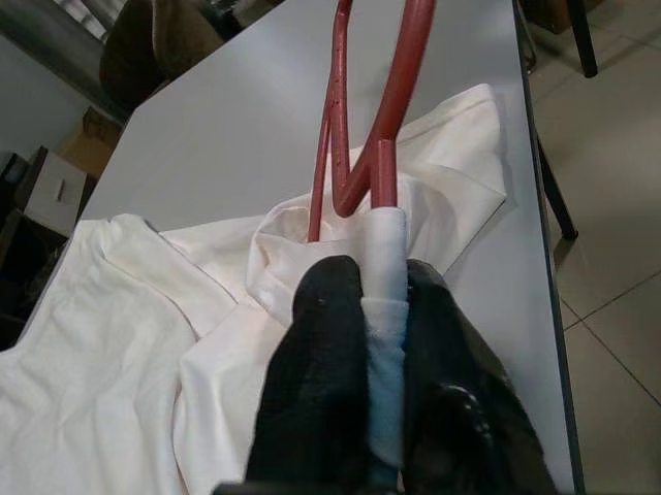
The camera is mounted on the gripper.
Q1. Pixel (220, 476) is it farther from camera than pixel (221, 231)? Reply YES or NO.
A1. NO.

Q2. How far is pixel (139, 467) from where the picture was taken?
A2. Approx. 0.267m.

Q3. What's the range from the camera to pixel (57, 311)?
A3. Approx. 0.543m.

Q4. Depth-wise, pixel (153, 473) or pixel (30, 409): which comes first?
A4. Pixel (153, 473).

Q5. Tell me how far into the scene pixel (10, 383) sits, measured from the camera.
A5. Approx. 0.527m.

